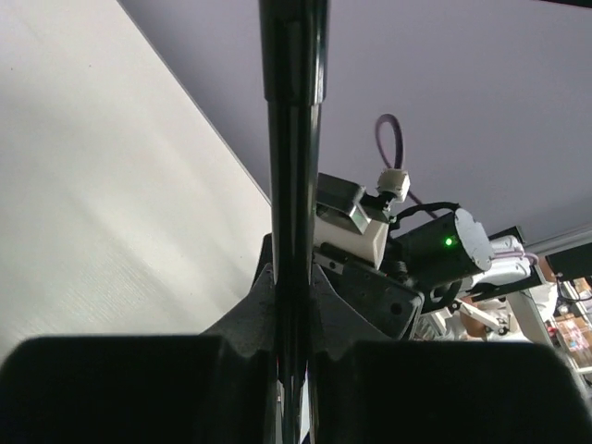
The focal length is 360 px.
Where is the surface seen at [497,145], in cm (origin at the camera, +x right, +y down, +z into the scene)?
(39.6, -14.3, 71.6)

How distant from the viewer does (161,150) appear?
594mm

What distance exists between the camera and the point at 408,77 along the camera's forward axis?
68.5 centimetres

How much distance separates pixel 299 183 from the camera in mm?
75

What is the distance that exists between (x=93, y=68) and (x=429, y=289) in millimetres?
559

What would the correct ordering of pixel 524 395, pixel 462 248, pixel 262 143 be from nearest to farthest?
pixel 524 395 < pixel 462 248 < pixel 262 143

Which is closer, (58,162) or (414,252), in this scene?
(414,252)

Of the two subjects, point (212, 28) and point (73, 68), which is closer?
point (73, 68)

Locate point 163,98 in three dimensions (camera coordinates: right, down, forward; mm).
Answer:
(-243, -213, 646)

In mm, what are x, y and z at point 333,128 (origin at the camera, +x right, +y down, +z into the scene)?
(74, -191, 772)

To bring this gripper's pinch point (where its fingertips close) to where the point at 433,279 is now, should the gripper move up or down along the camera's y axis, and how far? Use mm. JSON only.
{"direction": "down", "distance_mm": 36}

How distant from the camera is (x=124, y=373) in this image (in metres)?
0.032

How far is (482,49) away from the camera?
0.633 meters

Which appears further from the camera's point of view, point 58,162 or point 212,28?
point 212,28

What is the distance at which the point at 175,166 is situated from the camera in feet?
1.991

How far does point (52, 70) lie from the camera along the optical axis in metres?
0.482

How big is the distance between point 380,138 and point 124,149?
0.490 meters

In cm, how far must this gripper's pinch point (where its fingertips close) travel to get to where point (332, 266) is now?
11.5

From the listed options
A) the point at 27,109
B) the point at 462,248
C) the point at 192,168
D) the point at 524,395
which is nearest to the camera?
the point at 524,395

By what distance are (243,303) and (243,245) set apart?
1.929 feet

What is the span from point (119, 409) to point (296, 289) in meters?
0.067

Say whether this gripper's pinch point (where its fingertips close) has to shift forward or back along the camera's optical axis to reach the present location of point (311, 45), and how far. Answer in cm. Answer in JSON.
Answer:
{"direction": "back", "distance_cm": 9.1}

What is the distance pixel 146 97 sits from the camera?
0.613 metres

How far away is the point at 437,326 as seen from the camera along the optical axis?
1504mm

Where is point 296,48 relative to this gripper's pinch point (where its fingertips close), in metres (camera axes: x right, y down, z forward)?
(0.001, -0.045, -0.091)

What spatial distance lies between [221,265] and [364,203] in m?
0.411

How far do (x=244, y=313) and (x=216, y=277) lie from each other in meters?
0.515
